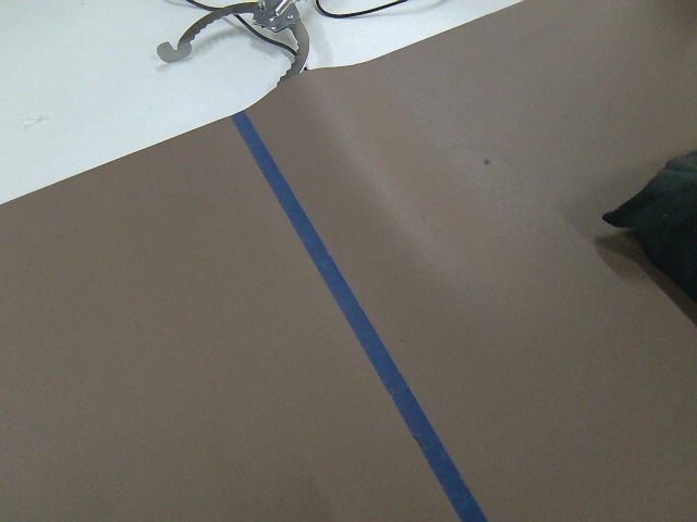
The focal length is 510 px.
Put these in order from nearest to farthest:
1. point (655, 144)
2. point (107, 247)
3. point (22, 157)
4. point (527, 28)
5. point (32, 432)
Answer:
point (32, 432)
point (107, 247)
point (655, 144)
point (527, 28)
point (22, 157)

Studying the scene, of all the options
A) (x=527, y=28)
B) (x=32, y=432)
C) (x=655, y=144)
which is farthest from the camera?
(x=527, y=28)

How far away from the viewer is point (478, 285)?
0.273m

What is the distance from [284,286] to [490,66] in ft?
0.712

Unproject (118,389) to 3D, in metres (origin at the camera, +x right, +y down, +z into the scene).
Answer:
(-0.116, 0.063, 0.253)

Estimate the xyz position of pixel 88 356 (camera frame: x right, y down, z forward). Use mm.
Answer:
(-135, 48, 262)

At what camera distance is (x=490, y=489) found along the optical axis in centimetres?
22.5

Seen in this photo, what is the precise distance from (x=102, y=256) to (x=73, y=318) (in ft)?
0.128

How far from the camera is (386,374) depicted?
0.826 feet

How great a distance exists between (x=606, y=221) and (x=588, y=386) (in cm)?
10.0

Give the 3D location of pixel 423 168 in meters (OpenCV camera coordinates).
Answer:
(0.046, -0.060, 0.314)

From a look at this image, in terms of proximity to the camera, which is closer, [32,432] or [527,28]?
[32,432]

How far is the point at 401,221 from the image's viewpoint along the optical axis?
0.295 metres

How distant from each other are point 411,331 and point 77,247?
198 mm

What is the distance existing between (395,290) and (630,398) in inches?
4.88

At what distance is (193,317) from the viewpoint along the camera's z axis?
0.889 ft

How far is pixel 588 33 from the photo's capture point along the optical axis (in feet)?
1.207

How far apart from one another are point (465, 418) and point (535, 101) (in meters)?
0.217

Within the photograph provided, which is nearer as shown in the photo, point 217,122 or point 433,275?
point 433,275

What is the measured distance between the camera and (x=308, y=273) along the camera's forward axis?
28.1 centimetres

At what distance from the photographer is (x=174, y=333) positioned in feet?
0.876

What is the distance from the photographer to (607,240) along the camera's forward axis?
0.930 feet

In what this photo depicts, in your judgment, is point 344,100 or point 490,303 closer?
point 490,303
